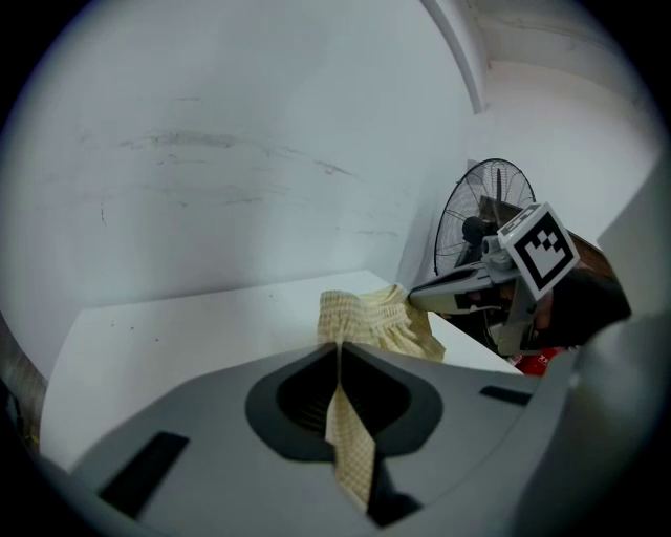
So how far away from us is the surface at x=260, y=234 in this picture? Answer in a sentence.

It's about 30.1 centimeters away.

Tell me if the surface at x=333, y=232 is farther away than the surface at x=438, y=273. Reply YES or NO.

NO

Let me know the depth of the surface at x=247, y=359. Answer in a sentence.

The camera is 18.4 centimeters from the surface at x=247, y=359.

Looking at this photo, is the surface at x=429, y=164 or the surface at x=208, y=165 farther from where the picture was taken? Tell me briefly.

Farther: the surface at x=429, y=164

What's the range from the camera to the surface at x=338, y=274? Tell me briefly.

49.0 centimeters, roughly.

What is the true 3D distance from the surface at x=333, y=232 to the surface at x=247, y=359? Tell me briefly.

Best guess: 34.3 centimeters.

How far does the surface at x=260, y=234 sit from the surface at x=429, y=164? Tell me briefly.

Roughly 74.5 centimeters.

